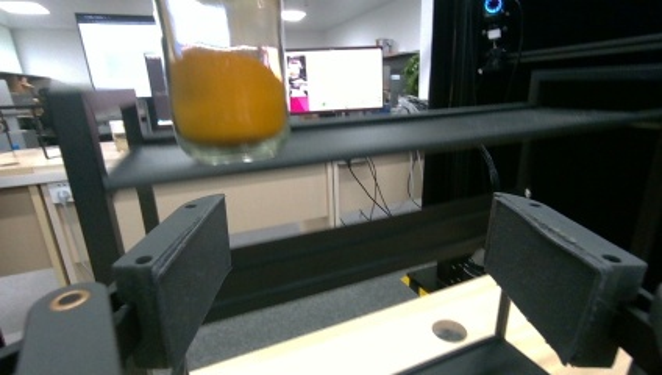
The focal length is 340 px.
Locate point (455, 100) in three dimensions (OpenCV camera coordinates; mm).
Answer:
(433, -305, 1180)

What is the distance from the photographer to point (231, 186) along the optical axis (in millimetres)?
1311

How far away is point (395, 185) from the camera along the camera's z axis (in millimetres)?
1659

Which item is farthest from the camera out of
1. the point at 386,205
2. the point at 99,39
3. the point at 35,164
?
the point at 99,39

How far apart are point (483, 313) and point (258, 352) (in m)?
0.313

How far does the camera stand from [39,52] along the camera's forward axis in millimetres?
4442

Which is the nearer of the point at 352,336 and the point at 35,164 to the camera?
the point at 352,336

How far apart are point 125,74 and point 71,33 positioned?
5.569 ft

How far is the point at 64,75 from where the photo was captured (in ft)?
15.043

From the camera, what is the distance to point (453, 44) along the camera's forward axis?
112.5 cm

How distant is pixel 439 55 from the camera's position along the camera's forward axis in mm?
1140

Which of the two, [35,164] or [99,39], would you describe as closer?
[35,164]

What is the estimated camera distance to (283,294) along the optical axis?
26.9 centimetres

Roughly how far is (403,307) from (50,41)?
5878 millimetres

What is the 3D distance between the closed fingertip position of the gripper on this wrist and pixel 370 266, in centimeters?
19.0

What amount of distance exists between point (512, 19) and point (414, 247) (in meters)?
1.047

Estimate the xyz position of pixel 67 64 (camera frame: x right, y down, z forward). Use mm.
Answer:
(-3568, -1674, 4565)

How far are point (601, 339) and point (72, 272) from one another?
1.623 metres

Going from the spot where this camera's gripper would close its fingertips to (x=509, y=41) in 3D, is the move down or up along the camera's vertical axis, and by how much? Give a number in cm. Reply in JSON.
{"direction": "up", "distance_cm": 46.9}

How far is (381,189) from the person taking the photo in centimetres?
163.5

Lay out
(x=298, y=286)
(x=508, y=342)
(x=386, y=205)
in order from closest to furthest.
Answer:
(x=298, y=286) → (x=508, y=342) → (x=386, y=205)

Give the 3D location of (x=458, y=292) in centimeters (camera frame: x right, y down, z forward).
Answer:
(19.8, 16.2, 52.5)

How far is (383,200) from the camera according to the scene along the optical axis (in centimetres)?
156.0

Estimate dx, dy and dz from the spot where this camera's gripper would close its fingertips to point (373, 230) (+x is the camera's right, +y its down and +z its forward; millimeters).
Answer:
(26, 27, 164)

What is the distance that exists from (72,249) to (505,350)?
1.462 m

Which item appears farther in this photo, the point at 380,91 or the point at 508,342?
the point at 380,91

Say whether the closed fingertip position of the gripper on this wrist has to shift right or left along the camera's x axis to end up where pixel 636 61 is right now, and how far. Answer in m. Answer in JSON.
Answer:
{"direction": "right", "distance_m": 0.719}
